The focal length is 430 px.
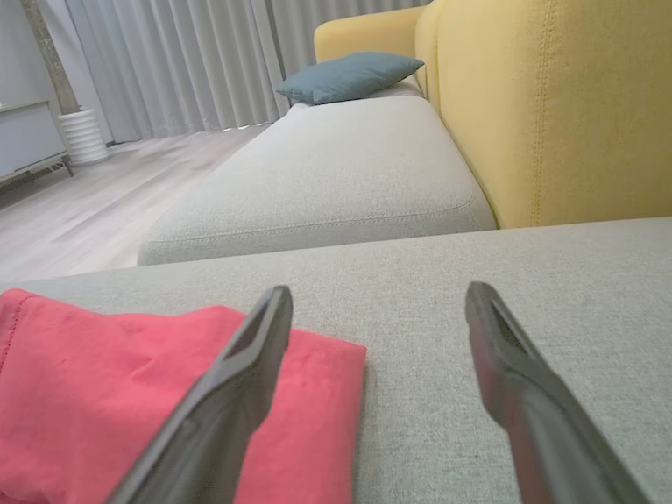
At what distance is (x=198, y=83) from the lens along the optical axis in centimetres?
370.0

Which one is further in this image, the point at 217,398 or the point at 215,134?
the point at 215,134

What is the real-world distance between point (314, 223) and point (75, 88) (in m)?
3.72

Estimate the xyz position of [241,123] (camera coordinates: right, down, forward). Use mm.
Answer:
(-801, -1099, 3799)

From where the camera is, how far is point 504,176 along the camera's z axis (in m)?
0.59

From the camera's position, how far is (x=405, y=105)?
1.30 metres

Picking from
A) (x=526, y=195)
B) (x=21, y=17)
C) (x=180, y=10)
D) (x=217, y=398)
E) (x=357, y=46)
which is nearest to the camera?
(x=217, y=398)

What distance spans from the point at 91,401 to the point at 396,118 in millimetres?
1018

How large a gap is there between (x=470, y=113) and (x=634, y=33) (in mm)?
393

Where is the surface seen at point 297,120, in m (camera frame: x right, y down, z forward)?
(-0.111, -0.386, 1.294)

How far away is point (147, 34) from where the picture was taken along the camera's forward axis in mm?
3572

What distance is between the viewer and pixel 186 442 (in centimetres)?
6.6

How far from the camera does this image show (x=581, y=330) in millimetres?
256

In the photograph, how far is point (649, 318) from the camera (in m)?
0.26

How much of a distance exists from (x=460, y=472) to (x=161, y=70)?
4.12 metres

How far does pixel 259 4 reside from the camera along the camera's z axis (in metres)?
3.38

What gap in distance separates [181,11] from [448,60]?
3.10 metres

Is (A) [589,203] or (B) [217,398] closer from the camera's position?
(B) [217,398]

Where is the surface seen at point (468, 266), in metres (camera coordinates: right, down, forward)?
(0.111, 0.012, 0.355)

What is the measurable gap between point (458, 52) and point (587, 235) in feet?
2.33

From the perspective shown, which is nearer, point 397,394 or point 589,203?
point 397,394

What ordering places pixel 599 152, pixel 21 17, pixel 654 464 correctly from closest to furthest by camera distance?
pixel 654 464
pixel 599 152
pixel 21 17

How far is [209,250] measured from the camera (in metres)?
0.65
